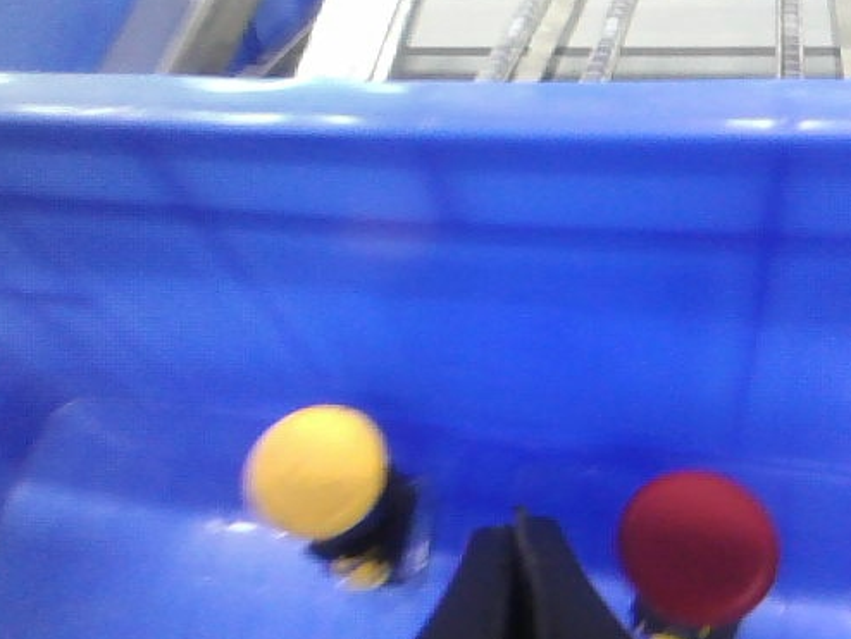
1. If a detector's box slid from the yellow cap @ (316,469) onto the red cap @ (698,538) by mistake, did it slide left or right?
Right.
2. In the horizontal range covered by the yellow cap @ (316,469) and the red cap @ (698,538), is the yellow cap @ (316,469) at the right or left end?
Left.
